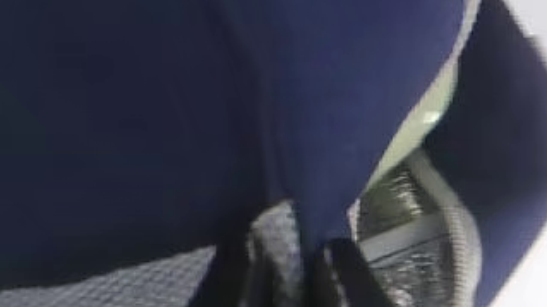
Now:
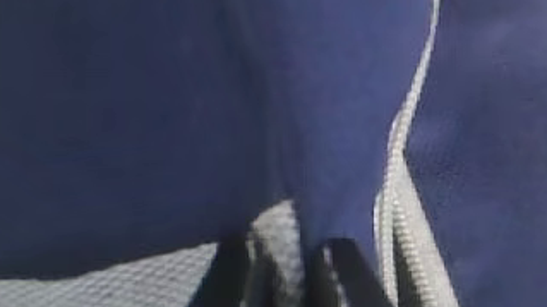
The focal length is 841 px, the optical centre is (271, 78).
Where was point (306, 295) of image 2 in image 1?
on the gripper
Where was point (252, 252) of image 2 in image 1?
on the gripper
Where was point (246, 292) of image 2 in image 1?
on the gripper
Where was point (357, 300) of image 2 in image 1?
on the gripper
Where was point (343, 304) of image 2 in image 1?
on the gripper
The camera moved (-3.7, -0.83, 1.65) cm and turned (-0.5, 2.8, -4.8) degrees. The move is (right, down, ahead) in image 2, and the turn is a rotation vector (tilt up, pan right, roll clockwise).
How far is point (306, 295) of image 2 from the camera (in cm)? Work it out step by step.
Match in image 1: it moves with the camera, so can't triangulate
Estimated depth: about 10.2 cm
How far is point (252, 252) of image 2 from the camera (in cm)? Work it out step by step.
Match in image 1: it moves with the camera, so can't triangulate
Estimated depth: about 10.9 cm
